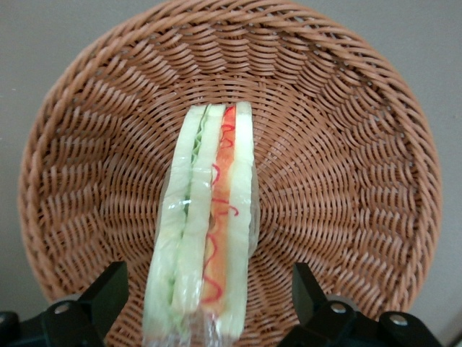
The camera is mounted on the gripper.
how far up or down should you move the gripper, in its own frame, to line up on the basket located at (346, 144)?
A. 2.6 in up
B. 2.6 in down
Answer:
A
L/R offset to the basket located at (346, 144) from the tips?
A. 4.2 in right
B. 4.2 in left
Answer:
A
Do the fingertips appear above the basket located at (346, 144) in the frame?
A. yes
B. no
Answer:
B
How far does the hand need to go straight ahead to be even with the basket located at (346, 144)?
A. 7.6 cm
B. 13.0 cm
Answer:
A
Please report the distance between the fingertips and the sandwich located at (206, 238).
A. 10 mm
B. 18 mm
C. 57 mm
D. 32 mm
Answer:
D
